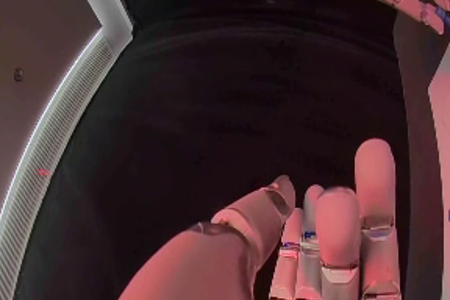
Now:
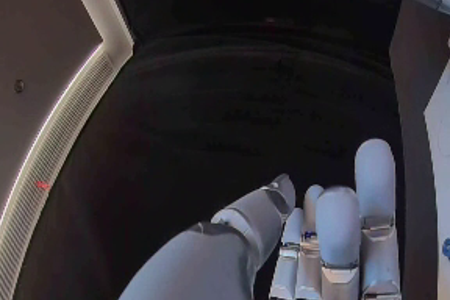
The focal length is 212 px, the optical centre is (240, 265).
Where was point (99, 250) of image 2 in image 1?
[102, 235]
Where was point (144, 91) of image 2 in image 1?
[145, 75]
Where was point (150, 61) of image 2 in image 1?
[150, 45]
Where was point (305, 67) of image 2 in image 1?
[308, 49]
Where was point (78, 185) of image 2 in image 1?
[80, 171]
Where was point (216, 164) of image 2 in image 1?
[220, 145]
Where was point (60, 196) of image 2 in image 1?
[61, 183]
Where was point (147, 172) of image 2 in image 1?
[150, 155]
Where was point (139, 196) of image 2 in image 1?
[142, 178]
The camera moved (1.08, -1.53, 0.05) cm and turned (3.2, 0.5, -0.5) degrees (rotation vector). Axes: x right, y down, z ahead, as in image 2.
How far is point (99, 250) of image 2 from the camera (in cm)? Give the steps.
Match in image 1: (102, 235)
Lens distortion: too large to triangulate
Estimated depth ≈ 78.0 cm
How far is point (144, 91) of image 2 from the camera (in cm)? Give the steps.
Match in image 1: (145, 75)
Lens distortion: too large to triangulate
Estimated depth ≈ 103.4 cm
